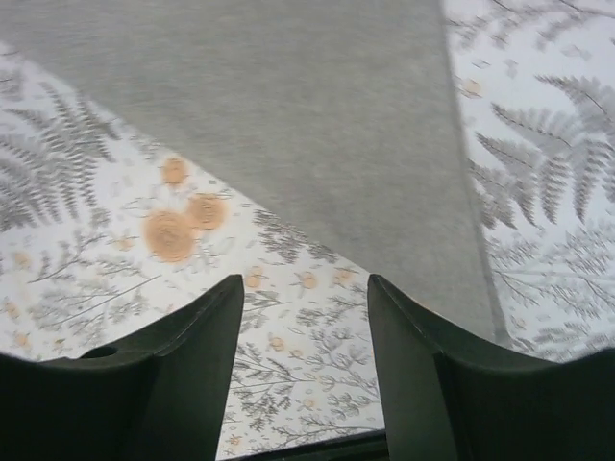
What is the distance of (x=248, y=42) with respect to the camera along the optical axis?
252 millimetres

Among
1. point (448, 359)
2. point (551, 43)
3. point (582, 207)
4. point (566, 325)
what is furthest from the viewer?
point (566, 325)

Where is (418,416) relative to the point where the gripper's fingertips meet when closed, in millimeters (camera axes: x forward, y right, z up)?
(-68, 25, -20)

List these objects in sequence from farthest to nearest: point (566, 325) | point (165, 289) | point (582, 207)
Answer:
point (165, 289) → point (566, 325) → point (582, 207)

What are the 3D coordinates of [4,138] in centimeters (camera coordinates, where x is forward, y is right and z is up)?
(30.7, -24.9, 7.9)

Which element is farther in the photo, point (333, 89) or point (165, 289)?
point (165, 289)

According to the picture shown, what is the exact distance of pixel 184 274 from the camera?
0.322 metres

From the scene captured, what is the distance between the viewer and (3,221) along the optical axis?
1.095 feet

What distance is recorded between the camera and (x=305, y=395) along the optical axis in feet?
1.129

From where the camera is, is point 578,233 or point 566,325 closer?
point 578,233

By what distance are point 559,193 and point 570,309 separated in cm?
9.2

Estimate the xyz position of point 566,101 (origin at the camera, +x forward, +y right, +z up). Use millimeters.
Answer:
(236, 164, 84)

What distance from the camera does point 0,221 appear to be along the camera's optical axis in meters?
0.334

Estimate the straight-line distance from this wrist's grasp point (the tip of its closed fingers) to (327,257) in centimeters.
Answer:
14.8

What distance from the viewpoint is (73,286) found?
345mm

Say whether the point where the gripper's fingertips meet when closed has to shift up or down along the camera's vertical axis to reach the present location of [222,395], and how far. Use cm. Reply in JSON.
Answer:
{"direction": "down", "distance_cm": 3.1}

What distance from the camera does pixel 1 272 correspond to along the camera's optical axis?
35.3 centimetres

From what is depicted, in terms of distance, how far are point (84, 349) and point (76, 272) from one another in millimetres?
85

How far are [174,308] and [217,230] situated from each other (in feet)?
0.292

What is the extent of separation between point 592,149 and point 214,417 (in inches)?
10.77

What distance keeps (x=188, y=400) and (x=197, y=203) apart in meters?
0.232

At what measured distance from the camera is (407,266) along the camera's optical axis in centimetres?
28.8

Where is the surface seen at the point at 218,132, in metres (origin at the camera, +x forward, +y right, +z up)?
(0.274, -0.065, 0.075)

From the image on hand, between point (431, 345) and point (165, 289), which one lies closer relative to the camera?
point (431, 345)

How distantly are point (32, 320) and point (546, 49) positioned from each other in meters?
0.482

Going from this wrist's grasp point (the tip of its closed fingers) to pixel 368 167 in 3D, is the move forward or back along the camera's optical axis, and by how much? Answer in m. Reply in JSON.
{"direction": "forward", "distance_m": 0.119}

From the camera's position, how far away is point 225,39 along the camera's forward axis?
9.97 inches
